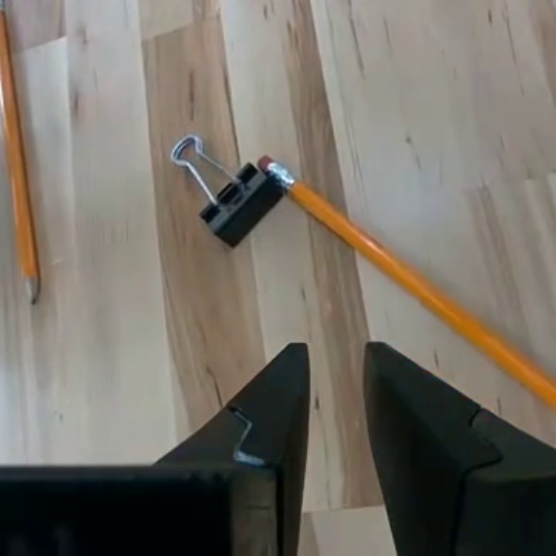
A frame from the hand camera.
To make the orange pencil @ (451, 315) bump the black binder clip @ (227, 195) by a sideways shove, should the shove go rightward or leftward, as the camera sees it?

Leftward.

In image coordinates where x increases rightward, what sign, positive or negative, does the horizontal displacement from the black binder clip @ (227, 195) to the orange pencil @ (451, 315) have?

Positive.

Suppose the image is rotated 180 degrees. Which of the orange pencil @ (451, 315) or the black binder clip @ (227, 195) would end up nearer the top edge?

The orange pencil.

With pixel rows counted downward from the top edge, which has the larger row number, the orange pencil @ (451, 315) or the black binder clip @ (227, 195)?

The orange pencil.

